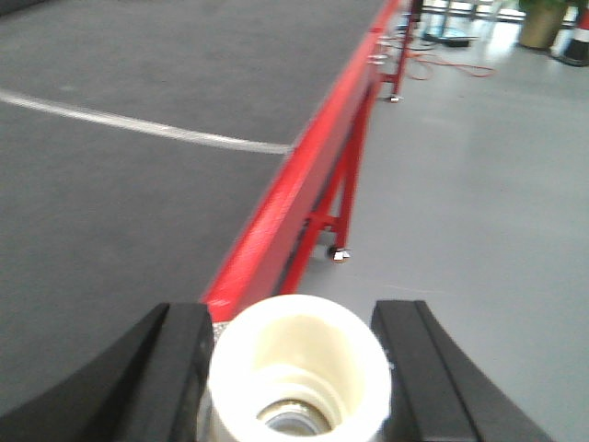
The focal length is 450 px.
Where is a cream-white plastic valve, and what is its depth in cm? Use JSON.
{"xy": [299, 354], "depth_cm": 11.1}
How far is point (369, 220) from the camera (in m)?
2.369
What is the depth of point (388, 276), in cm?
200.5
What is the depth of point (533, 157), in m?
3.043
